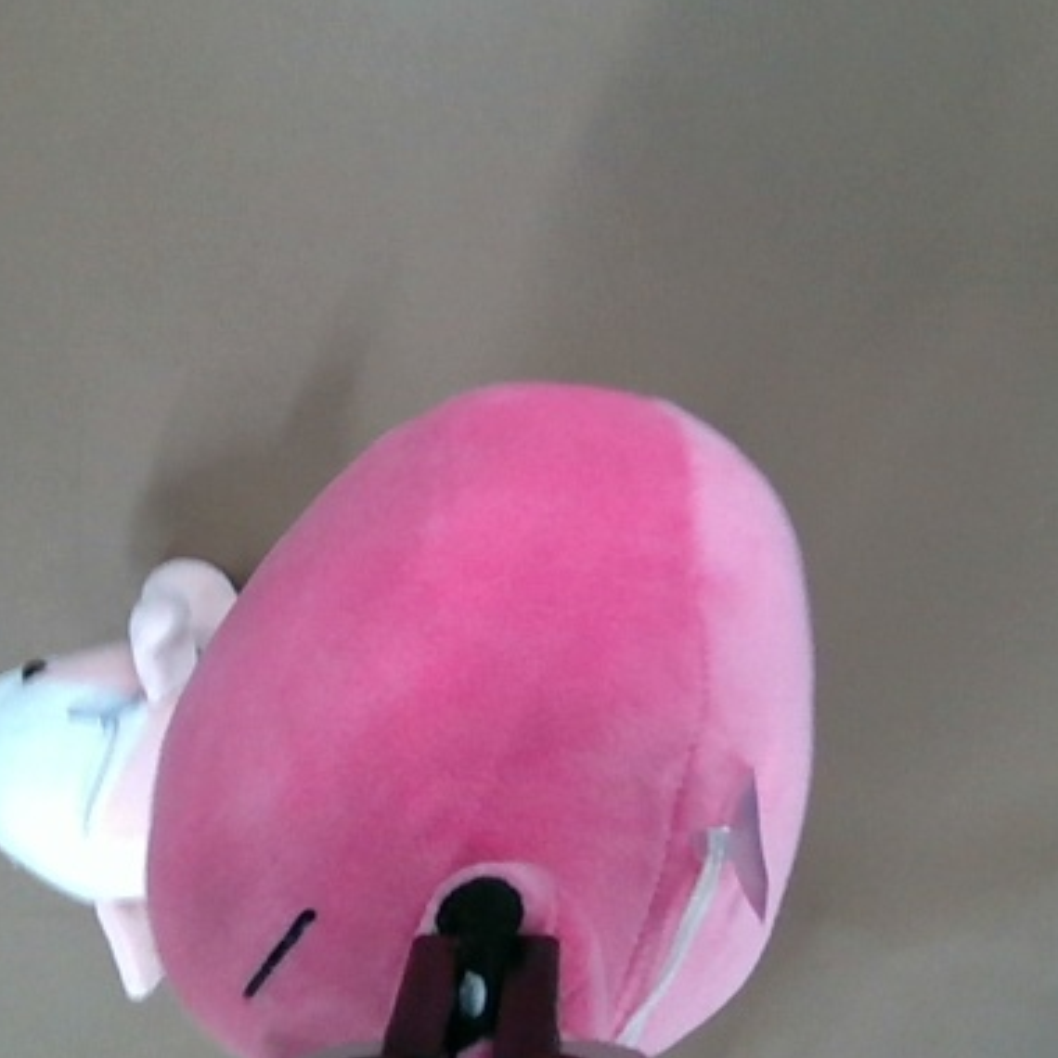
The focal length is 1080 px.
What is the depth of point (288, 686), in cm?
19.9
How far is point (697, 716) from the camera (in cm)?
20.4
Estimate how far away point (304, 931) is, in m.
0.179
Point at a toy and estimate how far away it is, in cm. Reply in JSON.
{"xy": [522, 658], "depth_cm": 19.1}
